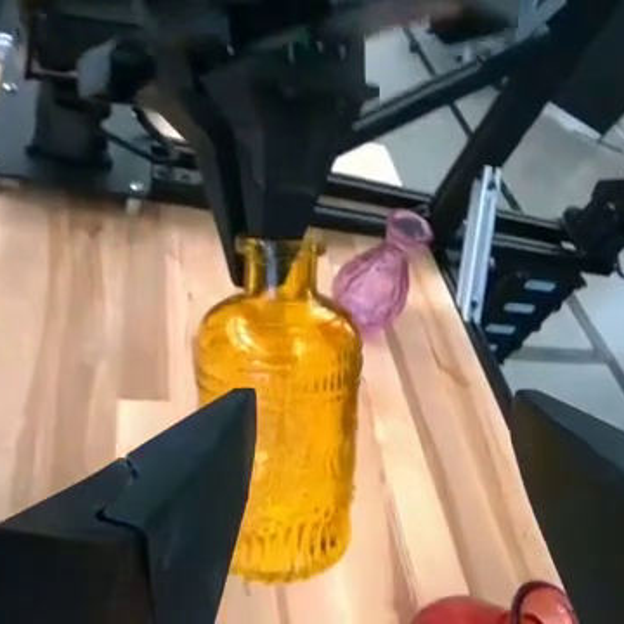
What is the remaining forward travel for the fingers to reach the pink vase at (370, 279)? Answer in millimetres. Number only. 341
